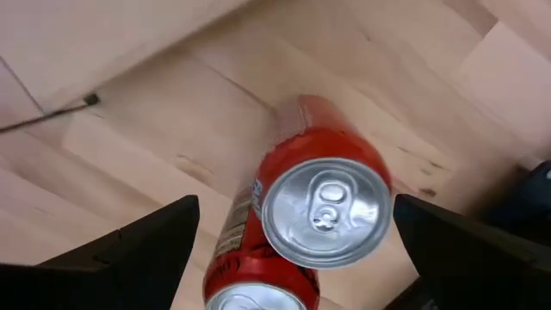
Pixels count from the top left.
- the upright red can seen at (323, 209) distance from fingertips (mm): 9
